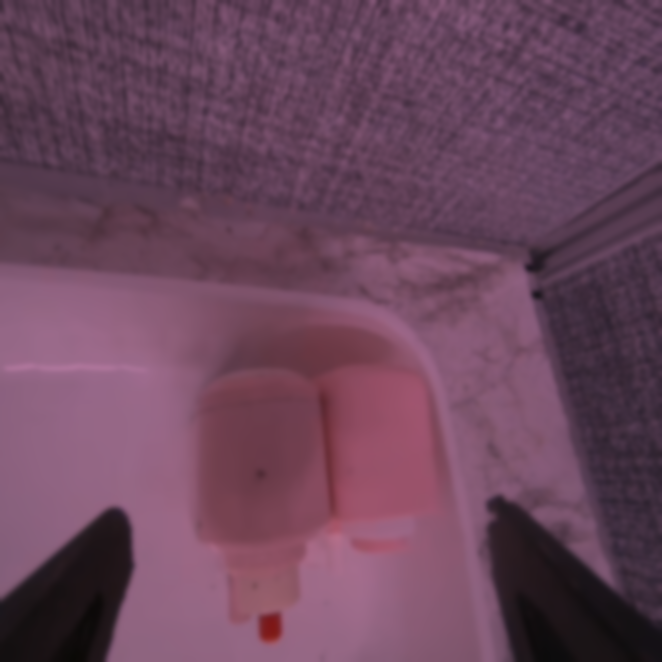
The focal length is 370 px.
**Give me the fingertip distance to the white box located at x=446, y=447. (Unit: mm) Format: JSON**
{"answer_mm": 117}

